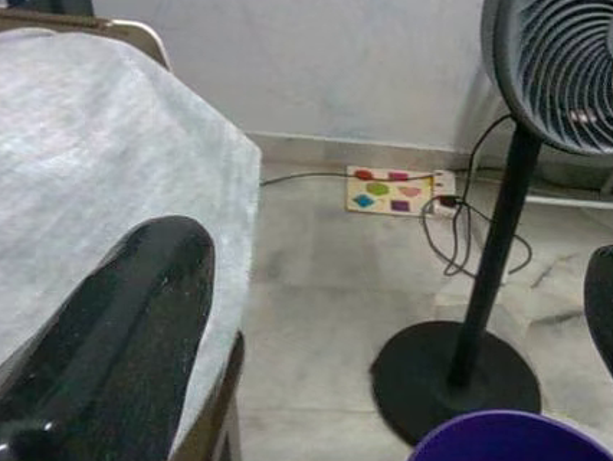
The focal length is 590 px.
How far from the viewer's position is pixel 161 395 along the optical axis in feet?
0.27

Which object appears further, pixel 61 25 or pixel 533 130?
pixel 533 130

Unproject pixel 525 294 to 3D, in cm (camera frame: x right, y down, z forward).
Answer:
(45.4, 13.3, 117.6)

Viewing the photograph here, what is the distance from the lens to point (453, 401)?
0.94 meters

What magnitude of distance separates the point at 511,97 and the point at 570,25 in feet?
0.27

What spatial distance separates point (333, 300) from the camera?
3.730ft

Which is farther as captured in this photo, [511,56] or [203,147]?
[511,56]

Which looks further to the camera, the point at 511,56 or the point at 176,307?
the point at 511,56

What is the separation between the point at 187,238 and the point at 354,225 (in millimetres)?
1231

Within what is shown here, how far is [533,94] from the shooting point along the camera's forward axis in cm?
54.6

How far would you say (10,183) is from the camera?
193 millimetres

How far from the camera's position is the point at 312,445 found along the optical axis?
90.4cm

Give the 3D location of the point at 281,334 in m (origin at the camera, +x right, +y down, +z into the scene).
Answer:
(-0.042, 0.188, 1.068)

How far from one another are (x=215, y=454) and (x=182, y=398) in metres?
0.39

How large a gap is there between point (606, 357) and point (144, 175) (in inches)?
7.46

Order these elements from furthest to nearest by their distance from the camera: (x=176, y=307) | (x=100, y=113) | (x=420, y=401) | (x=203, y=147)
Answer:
(x=420, y=401) → (x=203, y=147) → (x=100, y=113) → (x=176, y=307)

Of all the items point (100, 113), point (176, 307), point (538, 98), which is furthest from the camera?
point (538, 98)

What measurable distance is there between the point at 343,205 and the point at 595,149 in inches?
32.64

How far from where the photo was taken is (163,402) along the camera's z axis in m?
0.08

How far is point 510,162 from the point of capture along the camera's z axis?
707 millimetres

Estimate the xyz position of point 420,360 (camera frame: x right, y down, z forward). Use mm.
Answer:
(199, 226, 1005)

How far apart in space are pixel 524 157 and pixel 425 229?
0.63 m

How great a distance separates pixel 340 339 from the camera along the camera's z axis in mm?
1063
